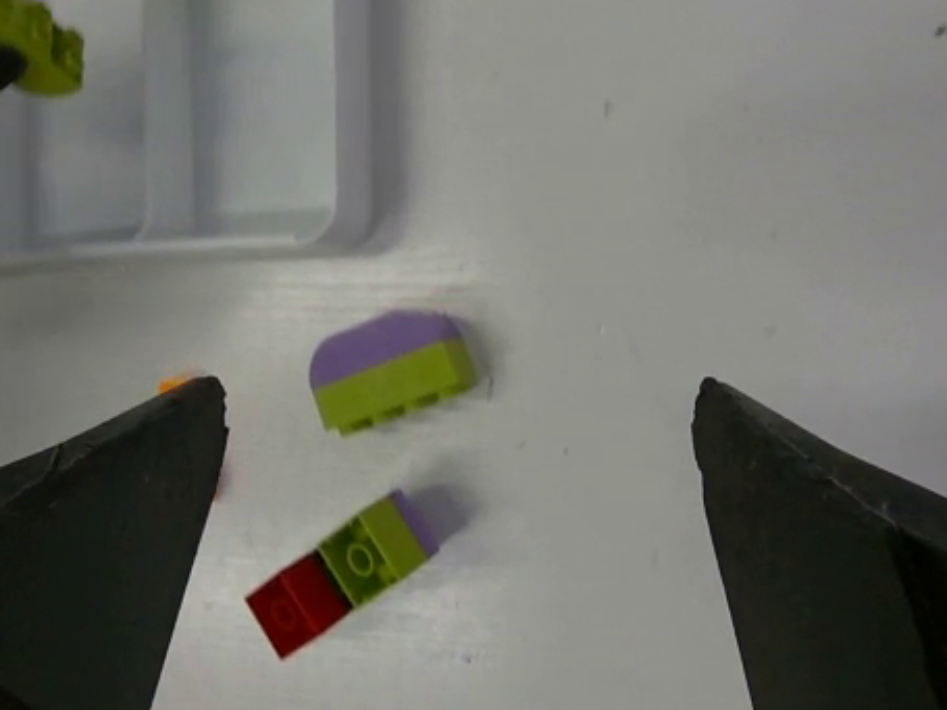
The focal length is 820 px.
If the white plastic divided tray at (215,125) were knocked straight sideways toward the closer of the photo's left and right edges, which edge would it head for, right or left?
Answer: left
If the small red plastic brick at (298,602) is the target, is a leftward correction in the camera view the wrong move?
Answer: no
